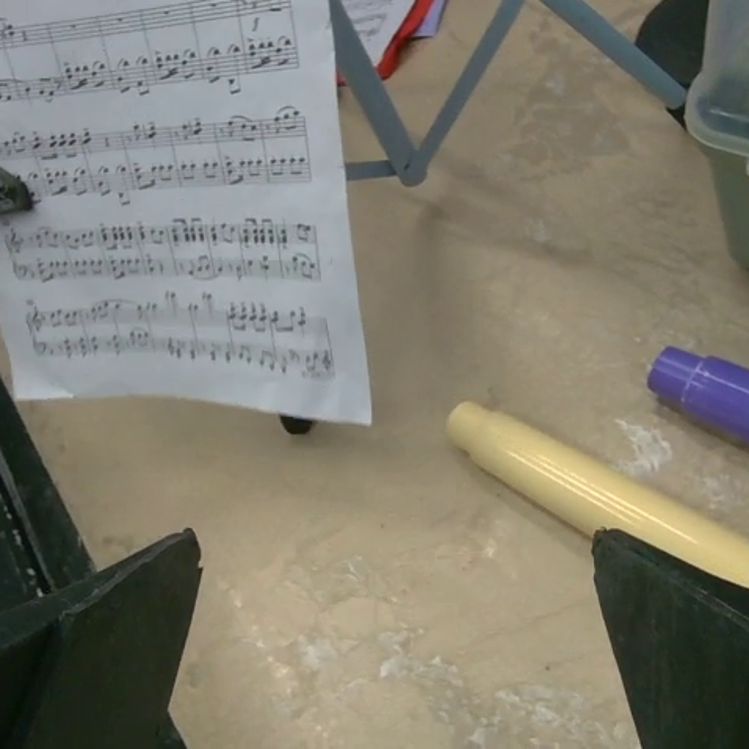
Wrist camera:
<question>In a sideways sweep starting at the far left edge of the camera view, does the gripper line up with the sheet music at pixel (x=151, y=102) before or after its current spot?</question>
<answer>Before.</answer>
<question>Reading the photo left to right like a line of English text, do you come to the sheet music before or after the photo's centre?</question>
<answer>Before.</answer>
